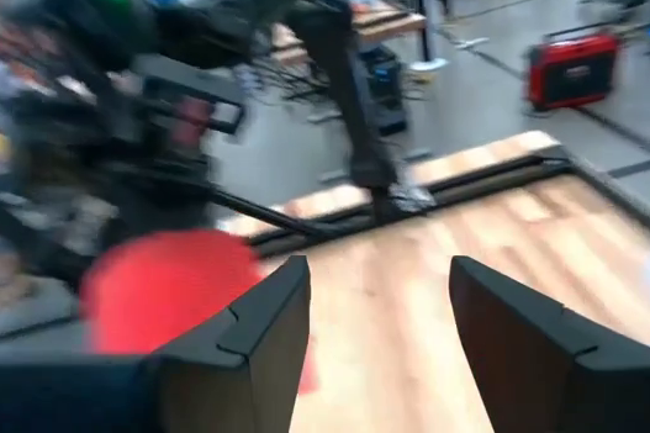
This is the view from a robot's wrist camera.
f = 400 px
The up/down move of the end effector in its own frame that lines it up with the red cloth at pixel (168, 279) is 0.052m down.
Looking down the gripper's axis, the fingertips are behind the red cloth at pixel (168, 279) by 0.085m.
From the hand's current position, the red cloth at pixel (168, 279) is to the left.
